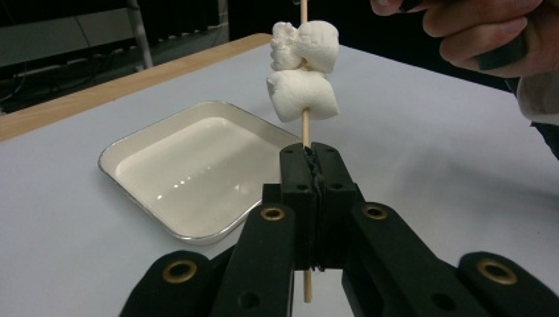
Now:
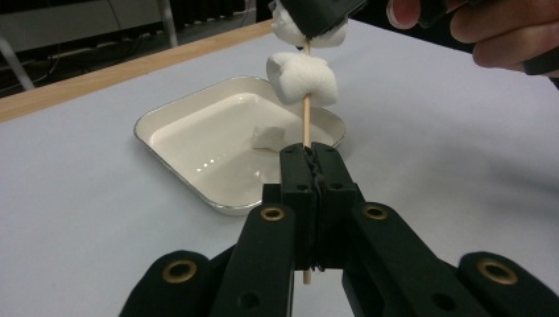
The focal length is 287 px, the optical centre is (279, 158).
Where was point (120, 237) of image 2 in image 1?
[82, 278]
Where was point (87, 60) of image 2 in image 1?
[57, 77]
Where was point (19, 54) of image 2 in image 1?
out of view
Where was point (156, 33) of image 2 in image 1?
[129, 49]
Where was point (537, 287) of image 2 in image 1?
on the gripper
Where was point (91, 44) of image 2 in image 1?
[61, 61]
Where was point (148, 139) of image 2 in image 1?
[113, 171]
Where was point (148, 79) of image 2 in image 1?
[114, 106]
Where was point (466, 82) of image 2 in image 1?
[426, 98]
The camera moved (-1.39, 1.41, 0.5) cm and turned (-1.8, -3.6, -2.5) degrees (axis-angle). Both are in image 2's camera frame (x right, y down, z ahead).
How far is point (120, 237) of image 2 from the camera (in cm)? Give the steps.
In image 1: (82, 278)
Lens distortion: small
Without the rotation = (82, 278) rotated by (1.8, 3.6, 2.5) degrees = (105, 255)
Parallax in y = 255 - 237 = 18 px
Pixels from centre = 255 - 158 = 97 px
Depth = (focal length × move down - pixels from centre × move ahead) / parallax = (287 × 1.41 - 97 × 0.5) / 18 = (404.67 - 48.5) / 18 = 356.17 / 18 = 19.8 cm
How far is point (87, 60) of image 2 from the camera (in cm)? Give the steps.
In image 1: (57, 77)
Lens distortion: small
Without the rotation = (57, 77) rotated by (1.8, 3.6, 2.5) degrees = (86, 62)
Parallax in y = 62 - 60 = 2 px, too small to triangulate
Depth ≈ 172.8 cm
